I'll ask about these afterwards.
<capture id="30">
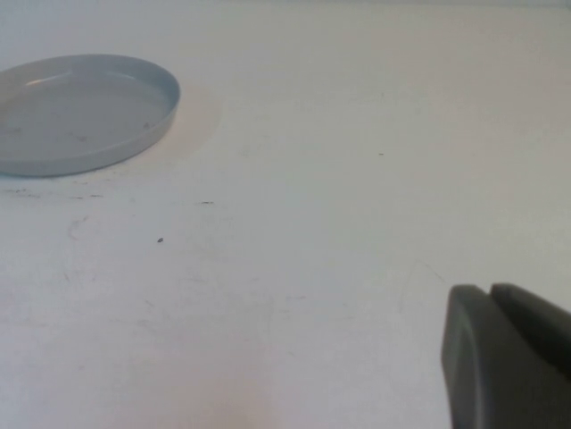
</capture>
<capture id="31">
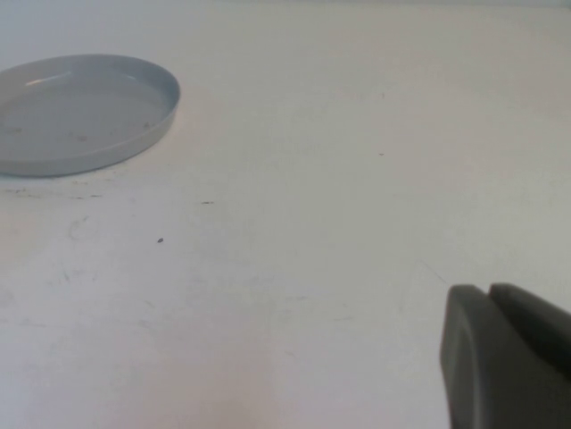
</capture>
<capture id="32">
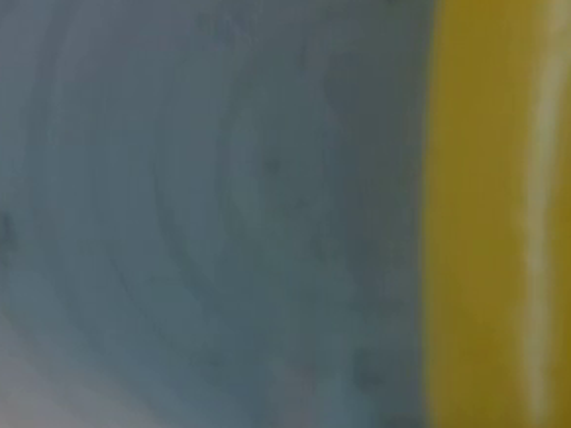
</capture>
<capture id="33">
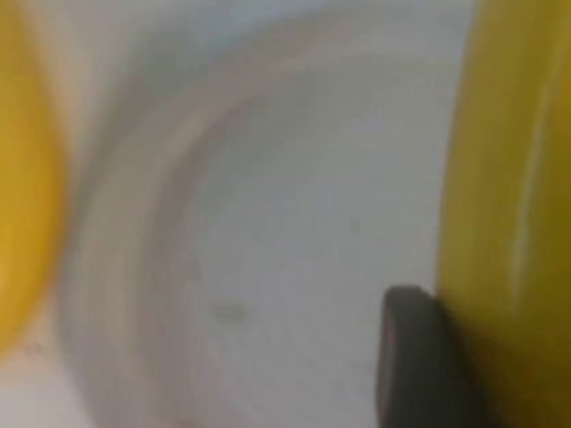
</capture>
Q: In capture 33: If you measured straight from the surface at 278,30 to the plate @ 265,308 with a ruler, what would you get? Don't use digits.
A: Four inches.
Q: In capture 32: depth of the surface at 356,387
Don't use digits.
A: Six inches.
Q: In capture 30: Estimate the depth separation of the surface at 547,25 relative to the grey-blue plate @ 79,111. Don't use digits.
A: Nine inches.
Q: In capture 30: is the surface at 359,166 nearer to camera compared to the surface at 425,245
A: No.
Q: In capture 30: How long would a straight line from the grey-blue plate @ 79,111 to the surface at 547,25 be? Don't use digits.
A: Twenty-three inches.
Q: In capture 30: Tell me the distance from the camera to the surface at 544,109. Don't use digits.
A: Twenty inches.
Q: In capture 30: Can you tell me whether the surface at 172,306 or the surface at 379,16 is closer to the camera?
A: The surface at 172,306.
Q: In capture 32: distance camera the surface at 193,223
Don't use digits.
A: Five inches.
